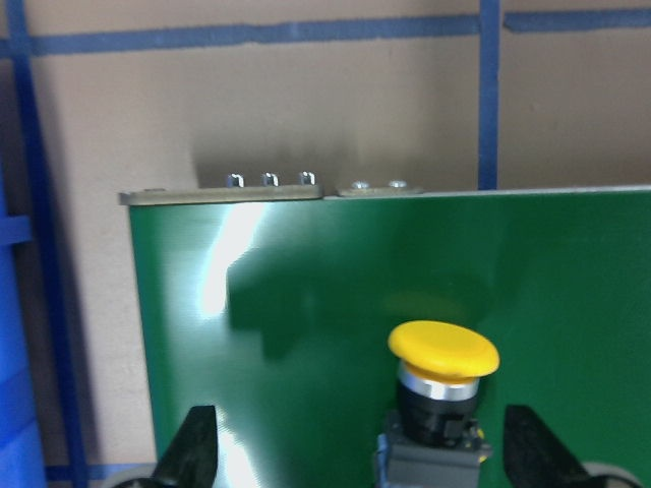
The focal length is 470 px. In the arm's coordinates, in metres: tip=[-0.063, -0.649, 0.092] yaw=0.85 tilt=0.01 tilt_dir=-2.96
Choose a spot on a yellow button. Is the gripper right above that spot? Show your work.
Yellow button: at (446, 351)
Where the gripper would land: (359, 374)
Offset right in the image ~ 0.033 m
Offset up in the image ~ 0.013 m
Image right, in the arm's axes = (cos(yaw), sin(yaw)) = (cos(0.85), sin(0.85)) = (0.660, 0.751)
Image up, in the arm's axes = (-sin(yaw), cos(yaw)) = (-0.751, 0.660)
Move = offset right * image right + offset up * image up = 0.033 * (0.660, 0.751) + 0.013 * (-0.751, 0.660) = (0.012, 0.033) m
Goal = tip + move = (-0.063, -0.649) + (0.012, 0.033) = (-0.051, -0.616) m
Distance to move = sqrt(0.012**2 + 0.033**2) = 0.035 m
Lined up (within 0.02 m)? 0.035 >= 0.02, so no
